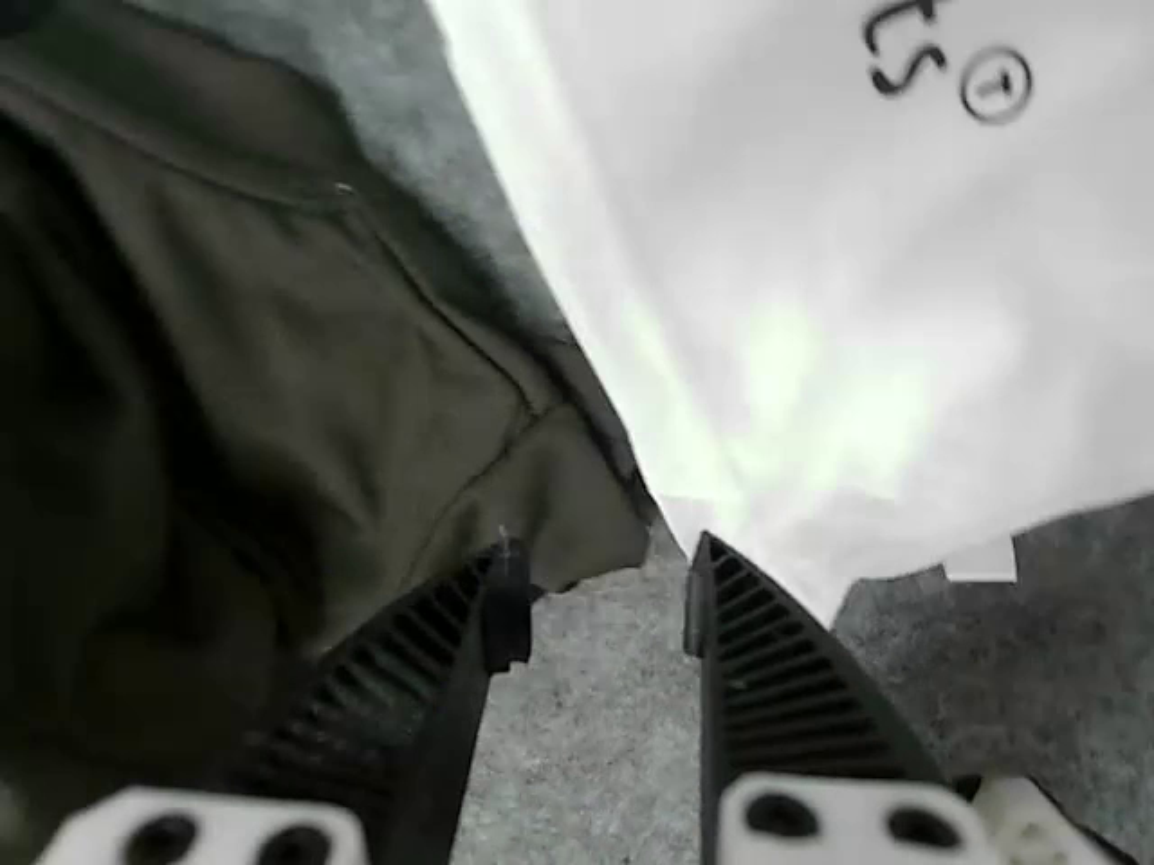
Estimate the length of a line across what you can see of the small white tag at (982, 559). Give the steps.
True size ~ 1.5 cm
Opposite edges: (947, 559), (1016, 559)
Size in the image = 1016 - 947 = 69 px
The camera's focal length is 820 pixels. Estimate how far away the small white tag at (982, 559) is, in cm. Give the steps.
Depth = focal length * true size / size in the image = 820 * 1.5 / 69 = 17.8 cm
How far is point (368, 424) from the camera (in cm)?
17.4
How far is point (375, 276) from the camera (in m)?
0.160
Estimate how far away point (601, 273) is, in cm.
16.8
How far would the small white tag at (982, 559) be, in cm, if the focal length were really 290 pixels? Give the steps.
Depth = focal length * true size / size in the image = 290 * 1.5 / 69 = 6.3 cm
